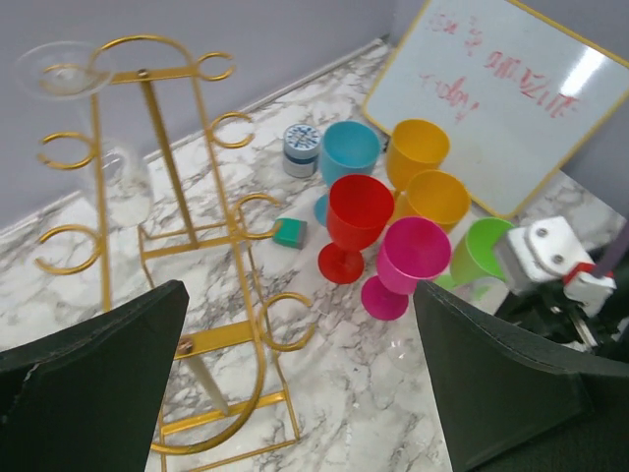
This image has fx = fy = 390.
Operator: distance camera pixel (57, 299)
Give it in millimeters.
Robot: ~548 mm
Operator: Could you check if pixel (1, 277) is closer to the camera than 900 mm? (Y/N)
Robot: Y
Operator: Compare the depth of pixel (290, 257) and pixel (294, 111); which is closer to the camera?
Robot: pixel (290, 257)
